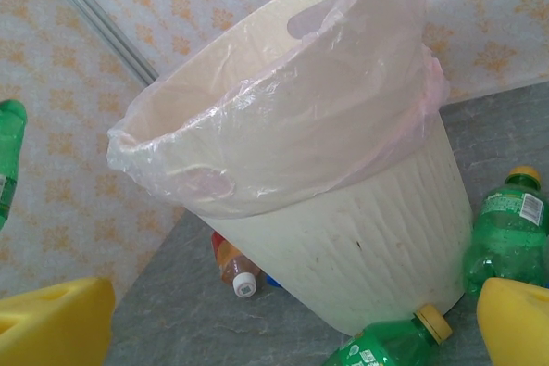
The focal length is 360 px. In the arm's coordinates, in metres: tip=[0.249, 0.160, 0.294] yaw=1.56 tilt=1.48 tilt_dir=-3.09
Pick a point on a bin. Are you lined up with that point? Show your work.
Bin: at (295, 133)
Going straight down, the gripper lands: below the picture
Offset right in the picture ≈ -0.009 m
Offset up in the picture ≈ 0.118 m
Picture right, in the arm's axes = (cos(yaw), sin(yaw)) = (cos(1.56), sin(1.56)) = (0.011, 1.000)
Picture up, in the arm's axes = (-sin(yaw), cos(yaw)) = (-1.000, 0.011)
Move = offset right · picture right + offset up · picture up = -0.009 · (0.011, 1.000) + 0.118 · (-1.000, 0.011) = (-0.118, -0.008) m
New position = tip + move = (0.249, 0.160) + (-0.118, -0.008) = (0.131, 0.152) m
Length of the move = √((-0.118)² + (-0.008)²) = 0.118 m
Lined up (within 0.02 m)? 0.118 ≥ 0.02, so no
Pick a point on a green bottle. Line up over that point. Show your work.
Green bottle: at (513, 224)
Going straight down, the gripper lands: below the picture
Offset right in the picture ≈ 0.087 m
Offset up in the picture ≈ 0.181 m
Picture right, in the arm's axes = (cos(yaw), sin(yaw)) = (cos(1.56), sin(1.56)) = (0.011, 1.000)
Picture up, in the arm's axes = (-sin(yaw), cos(yaw)) = (-1.000, 0.011)
Move = offset right · picture right + offset up · picture up = 0.087 · (0.011, 1.000) + 0.181 · (-1.000, 0.011) = (-0.180, 0.089) m
New position = tip + move = (0.249, 0.160) + (-0.180, 0.089) = (0.069, 0.249) m
Length of the move = √((-0.180)² + 0.089²) = 0.201 m
Lined up to begin with (within 0.02 m)? 0.201 ≥ 0.02, so no
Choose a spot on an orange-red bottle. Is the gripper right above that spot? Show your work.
Orange-red bottle: at (240, 272)
Going straight down, the gripper lands: below the picture
Offset right in the picture ≈ -0.238 m
Offset up in the picture ≈ 0.279 m
Picture right, in the arm's axes = (cos(yaw), sin(yaw)) = (cos(1.56), sin(1.56)) = (0.011, 1.000)
Picture up, in the arm's axes = (-sin(yaw), cos(yaw)) = (-1.000, 0.011)
Move = offset right · picture right + offset up · picture up = -0.238 · (0.011, 1.000) + 0.279 · (-1.000, 0.011) = (-0.282, -0.235) m
New position = tip + move = (0.249, 0.160) + (-0.282, -0.235) = (-0.033, -0.075) m
Length of the move = √((-0.282)² + (-0.235)²) = 0.367 m
Lined up (within 0.02 m)? 0.367 ≥ 0.02, so no
